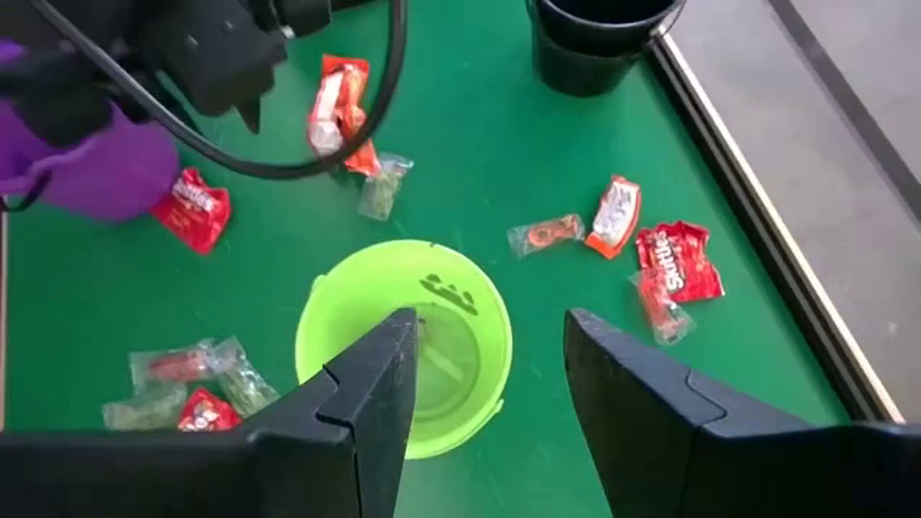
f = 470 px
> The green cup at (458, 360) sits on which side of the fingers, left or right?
left
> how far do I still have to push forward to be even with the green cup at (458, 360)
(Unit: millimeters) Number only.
265
